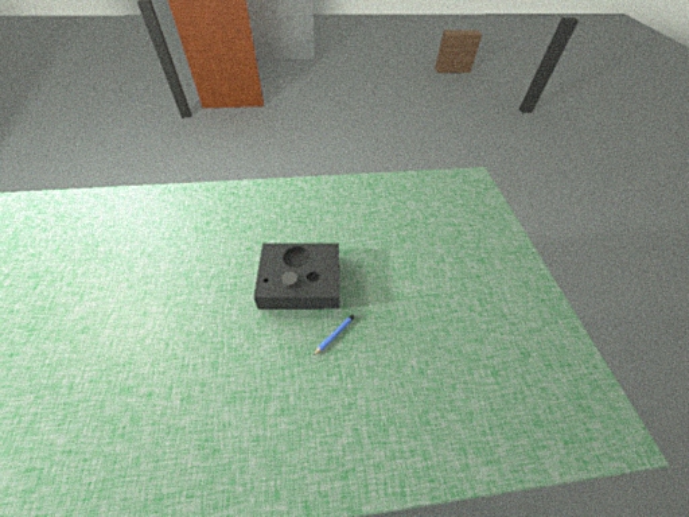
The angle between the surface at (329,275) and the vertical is 90 degrees.
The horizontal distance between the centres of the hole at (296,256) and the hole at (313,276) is 5.0 centimetres.
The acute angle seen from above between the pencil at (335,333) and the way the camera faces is 40 degrees.
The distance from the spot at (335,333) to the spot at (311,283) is 8.6 centimetres.
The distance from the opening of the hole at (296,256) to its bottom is 1.3 centimetres.
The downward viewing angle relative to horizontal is 53 degrees.
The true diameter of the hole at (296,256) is 4.6 centimetres.
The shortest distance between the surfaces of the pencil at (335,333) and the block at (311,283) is 2.2 centimetres.
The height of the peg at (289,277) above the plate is 1.0 centimetres.
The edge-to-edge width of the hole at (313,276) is 2.2 centimetres.
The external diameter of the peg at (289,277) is 2.4 centimetres.
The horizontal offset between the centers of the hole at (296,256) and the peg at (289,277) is 5.0 centimetres.
